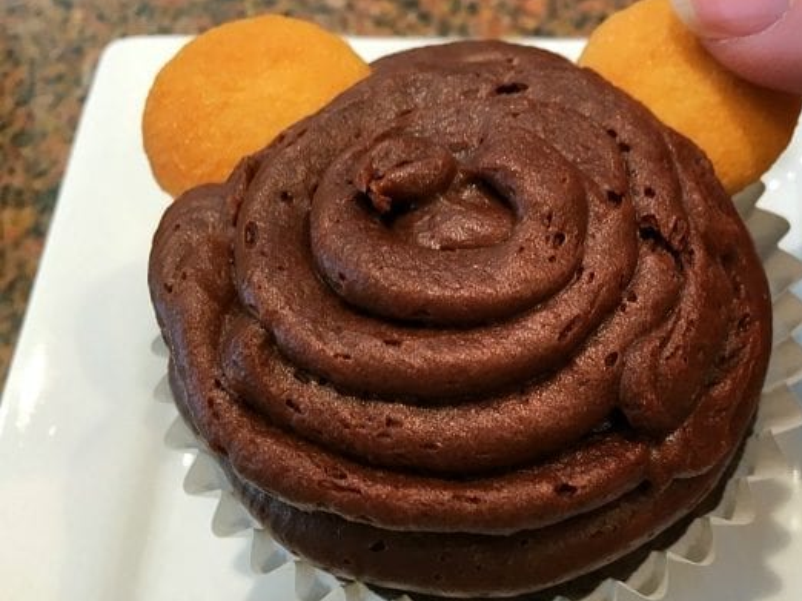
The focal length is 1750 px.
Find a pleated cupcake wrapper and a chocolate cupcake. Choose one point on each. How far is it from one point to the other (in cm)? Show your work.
Pleated cupcake wrapper: pixel (610, 589), depth ≈ 20.1 cm
Chocolate cupcake: pixel (467, 328), depth ≈ 18.4 cm
Difference in the image plane ≈ 3.4 cm
Depth difference = 20.1 - 18.4 = 1.7 cm
Distance = sqrt(difference in the image plane^2 + depth difference^2) = sqrt(3.4^2 + 1.7^2) = 3.8 cm
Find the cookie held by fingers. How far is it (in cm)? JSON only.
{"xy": [693, 89], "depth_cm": 20.4}
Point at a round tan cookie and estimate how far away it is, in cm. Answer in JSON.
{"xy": [238, 94], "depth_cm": 20.4}
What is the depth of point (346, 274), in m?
0.187
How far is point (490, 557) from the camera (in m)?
0.187
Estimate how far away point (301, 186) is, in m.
0.194
